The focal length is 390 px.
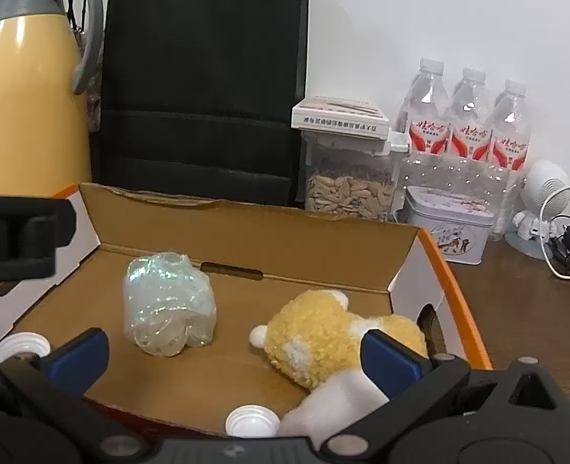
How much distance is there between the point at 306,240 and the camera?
1.111 ft

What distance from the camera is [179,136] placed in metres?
0.450

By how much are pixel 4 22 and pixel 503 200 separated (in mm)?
656

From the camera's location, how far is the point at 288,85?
0.402 m

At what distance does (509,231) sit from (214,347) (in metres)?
0.474

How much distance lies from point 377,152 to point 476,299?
18.4 centimetres

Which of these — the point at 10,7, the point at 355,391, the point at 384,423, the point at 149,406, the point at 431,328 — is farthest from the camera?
the point at 10,7

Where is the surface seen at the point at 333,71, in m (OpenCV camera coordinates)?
(0.072, -0.221, 0.501)

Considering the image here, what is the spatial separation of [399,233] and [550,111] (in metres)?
0.383

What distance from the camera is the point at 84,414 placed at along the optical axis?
59mm

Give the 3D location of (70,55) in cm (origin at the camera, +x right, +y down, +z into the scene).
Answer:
(-22.1, -19.0, 33.3)

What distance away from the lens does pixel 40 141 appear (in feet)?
1.090

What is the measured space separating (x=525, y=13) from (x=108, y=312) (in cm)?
64.0

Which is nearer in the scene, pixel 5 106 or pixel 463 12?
pixel 5 106

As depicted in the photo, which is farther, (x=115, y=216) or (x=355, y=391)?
(x=115, y=216)

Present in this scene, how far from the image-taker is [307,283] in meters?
0.354

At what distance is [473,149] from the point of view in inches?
18.15

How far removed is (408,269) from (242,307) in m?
0.144

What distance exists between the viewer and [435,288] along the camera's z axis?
0.843 feet

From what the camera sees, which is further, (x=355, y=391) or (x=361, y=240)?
(x=361, y=240)

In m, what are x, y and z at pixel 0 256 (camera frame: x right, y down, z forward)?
(-0.084, 0.007, 0.092)

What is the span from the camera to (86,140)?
396mm

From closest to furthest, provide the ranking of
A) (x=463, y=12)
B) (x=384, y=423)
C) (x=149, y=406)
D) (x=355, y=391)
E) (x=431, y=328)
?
(x=384, y=423) → (x=355, y=391) → (x=149, y=406) → (x=431, y=328) → (x=463, y=12)
